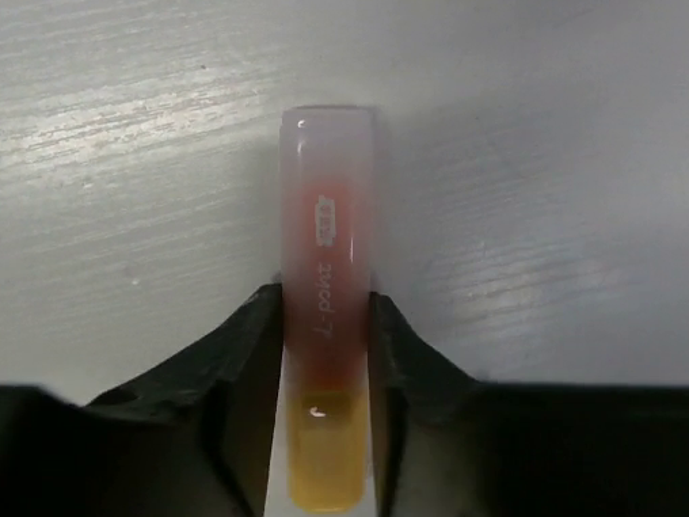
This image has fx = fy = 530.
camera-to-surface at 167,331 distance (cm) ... 15.6
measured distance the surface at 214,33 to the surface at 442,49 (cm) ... 5.8
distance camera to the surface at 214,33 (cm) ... 13.1
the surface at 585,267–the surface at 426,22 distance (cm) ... 8.3
